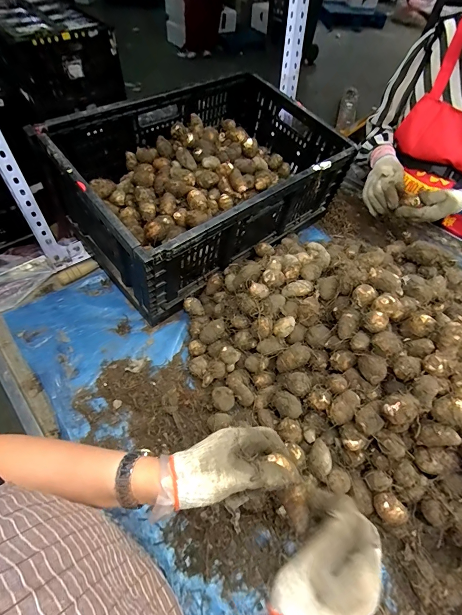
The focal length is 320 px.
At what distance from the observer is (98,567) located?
0.250 meters

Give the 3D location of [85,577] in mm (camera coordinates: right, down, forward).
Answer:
(-106, 197, 233)

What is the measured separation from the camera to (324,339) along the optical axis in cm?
56.3

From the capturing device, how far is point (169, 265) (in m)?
0.571

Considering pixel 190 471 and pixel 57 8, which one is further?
pixel 57 8

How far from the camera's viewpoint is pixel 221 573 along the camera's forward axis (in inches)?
17.55

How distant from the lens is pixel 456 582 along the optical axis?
42.1 cm

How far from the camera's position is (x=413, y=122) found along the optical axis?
79.3 centimetres

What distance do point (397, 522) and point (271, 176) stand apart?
73.2cm

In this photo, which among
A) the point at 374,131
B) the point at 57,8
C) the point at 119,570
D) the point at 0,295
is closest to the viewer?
the point at 119,570

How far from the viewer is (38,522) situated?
24.2 cm

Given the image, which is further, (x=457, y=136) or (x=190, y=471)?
(x=457, y=136)

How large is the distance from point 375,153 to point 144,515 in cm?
97.2

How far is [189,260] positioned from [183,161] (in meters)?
0.328

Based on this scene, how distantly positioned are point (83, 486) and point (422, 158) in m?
0.981

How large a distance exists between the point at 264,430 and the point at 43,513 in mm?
217

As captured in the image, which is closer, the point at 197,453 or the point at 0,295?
the point at 197,453

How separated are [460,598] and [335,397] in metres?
0.285

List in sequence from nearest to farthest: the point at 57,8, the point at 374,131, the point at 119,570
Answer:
the point at 119,570, the point at 374,131, the point at 57,8

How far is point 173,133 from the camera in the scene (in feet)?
2.624

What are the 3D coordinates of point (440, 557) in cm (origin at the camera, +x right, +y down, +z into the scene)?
(29.4, 35.1, 44.9)

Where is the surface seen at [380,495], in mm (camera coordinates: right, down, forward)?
(218, 275, 468)

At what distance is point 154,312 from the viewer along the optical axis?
2.103 ft
